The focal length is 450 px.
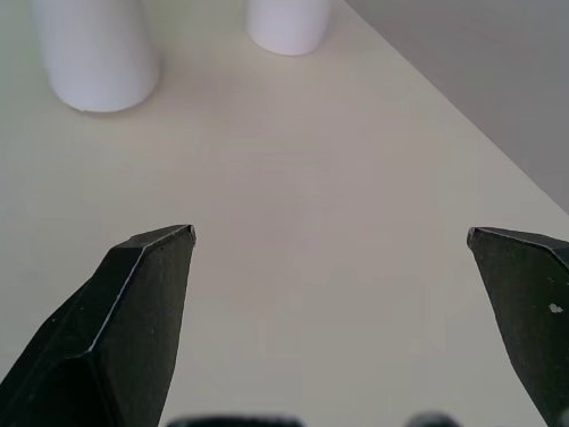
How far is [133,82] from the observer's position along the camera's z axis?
1.062 feet

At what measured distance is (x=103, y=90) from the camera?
31.5 centimetres

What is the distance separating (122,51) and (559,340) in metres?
0.305

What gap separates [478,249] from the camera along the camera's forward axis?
0.326 feet

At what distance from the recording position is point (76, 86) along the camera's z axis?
310 millimetres

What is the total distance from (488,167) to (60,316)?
1.288 ft

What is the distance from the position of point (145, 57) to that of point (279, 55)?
0.451ft

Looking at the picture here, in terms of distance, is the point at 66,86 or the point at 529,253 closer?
the point at 529,253

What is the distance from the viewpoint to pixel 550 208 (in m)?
0.378

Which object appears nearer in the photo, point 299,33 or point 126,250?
point 126,250

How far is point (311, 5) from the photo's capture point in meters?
0.356

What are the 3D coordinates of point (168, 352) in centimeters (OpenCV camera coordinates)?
(-2.2, 2.6, 8.6)

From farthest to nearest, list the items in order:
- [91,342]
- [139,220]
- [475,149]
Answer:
[475,149]
[139,220]
[91,342]

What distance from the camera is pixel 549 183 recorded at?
39.3 centimetres

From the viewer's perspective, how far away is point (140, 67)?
0.321 m

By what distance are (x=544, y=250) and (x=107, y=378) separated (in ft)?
0.232

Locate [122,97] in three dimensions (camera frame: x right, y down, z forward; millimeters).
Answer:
(-118, -85, 325)

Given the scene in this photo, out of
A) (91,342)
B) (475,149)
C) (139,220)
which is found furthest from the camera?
(475,149)

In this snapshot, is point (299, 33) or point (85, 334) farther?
point (299, 33)

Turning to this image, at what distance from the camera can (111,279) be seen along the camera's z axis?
70mm

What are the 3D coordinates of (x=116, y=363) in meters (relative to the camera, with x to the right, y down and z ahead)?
(-0.024, 0.021, 0.064)
